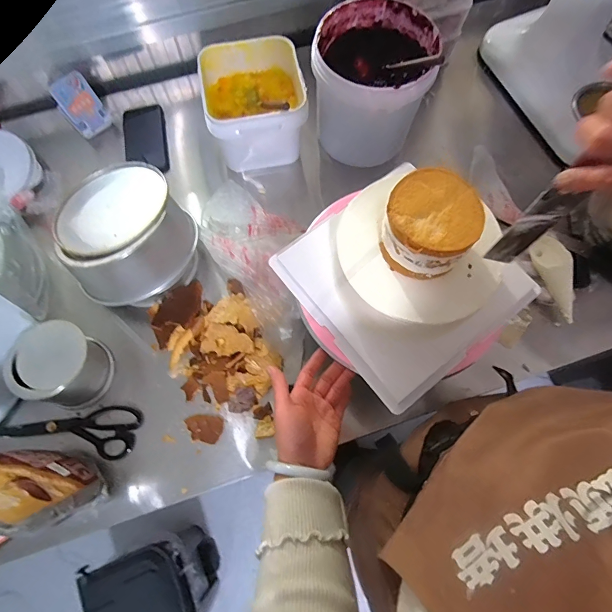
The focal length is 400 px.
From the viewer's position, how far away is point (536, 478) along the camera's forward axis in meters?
0.28

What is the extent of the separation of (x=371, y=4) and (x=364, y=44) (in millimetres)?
173

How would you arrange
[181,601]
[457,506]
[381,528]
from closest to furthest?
[457,506], [381,528], [181,601]

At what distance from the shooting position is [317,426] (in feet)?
1.62

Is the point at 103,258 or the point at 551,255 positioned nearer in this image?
the point at 103,258

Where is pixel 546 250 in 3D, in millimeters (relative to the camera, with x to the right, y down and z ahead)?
(397, -91, 655)

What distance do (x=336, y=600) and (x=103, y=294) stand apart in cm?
49.8

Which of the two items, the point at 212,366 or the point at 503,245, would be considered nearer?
the point at 503,245

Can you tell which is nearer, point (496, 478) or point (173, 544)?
point (496, 478)

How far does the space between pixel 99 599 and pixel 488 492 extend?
1010mm

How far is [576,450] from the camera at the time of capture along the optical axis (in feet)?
0.93

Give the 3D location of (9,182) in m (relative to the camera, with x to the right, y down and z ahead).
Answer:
(-0.532, -0.221, 0.713)

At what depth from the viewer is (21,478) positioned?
0.46 metres

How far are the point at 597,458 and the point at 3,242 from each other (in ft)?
2.56

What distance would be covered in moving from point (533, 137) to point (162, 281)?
0.75 m

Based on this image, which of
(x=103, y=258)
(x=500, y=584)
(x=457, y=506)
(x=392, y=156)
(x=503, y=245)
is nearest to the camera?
(x=500, y=584)

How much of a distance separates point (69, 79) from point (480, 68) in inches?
31.57

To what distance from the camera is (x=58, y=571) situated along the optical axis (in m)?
1.20

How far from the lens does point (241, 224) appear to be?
71.3 cm

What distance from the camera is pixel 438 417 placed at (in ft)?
1.56

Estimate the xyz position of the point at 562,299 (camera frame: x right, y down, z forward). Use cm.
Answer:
(41.7, -1.0, 64.5)

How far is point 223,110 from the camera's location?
73.3 cm

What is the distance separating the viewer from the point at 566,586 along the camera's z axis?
212 mm
